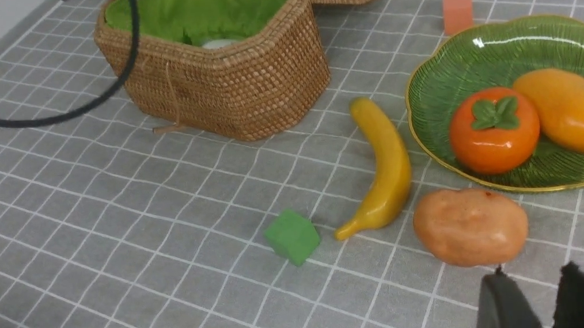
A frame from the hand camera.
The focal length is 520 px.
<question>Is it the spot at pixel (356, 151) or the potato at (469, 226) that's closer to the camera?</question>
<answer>The potato at (469, 226).</answer>
